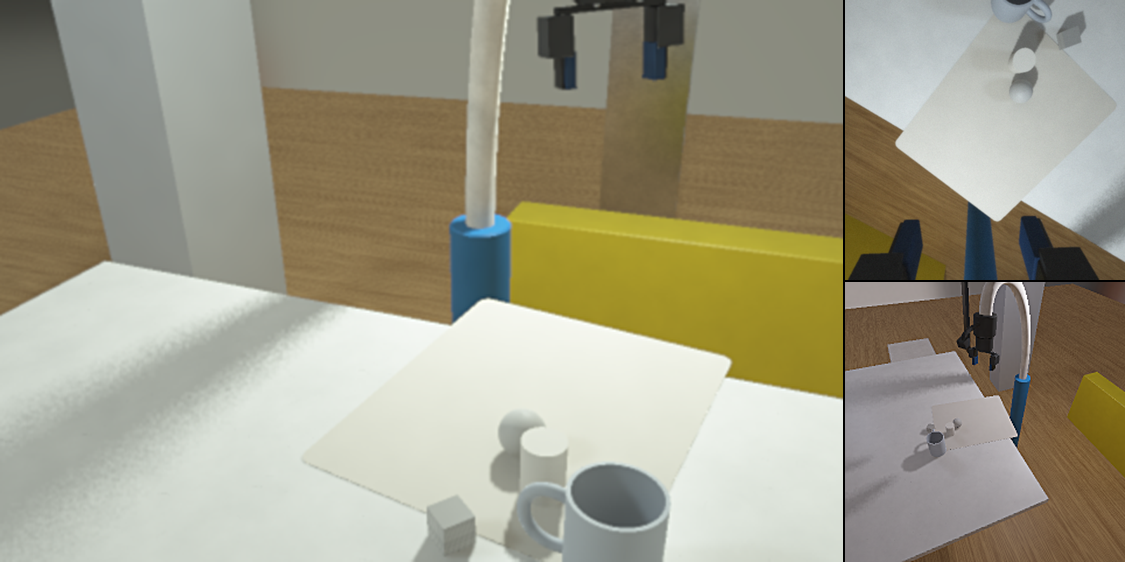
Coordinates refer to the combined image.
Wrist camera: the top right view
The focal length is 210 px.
Distance of the cube at column 1069, row 38 from the lens? Answer: That's 0.364 m.
what depth is the spot at pixel column 1092, row 179 at Answer: Roughly 0.470 m.
Less than 1 m between the lens and the spot at pixel column 1009, row 167? Reply YES or NO. Answer: YES
Depth-wise, the spot at pixel column 1063, row 119 or the cylinder at column 1022, row 60: which comes first? Answer: The cylinder at column 1022, row 60 is the nearer one.
Would you say the spot at pixel column 851, row 104 sits under 0.5 m away from the camera? Reply YES or NO. Answer: NO
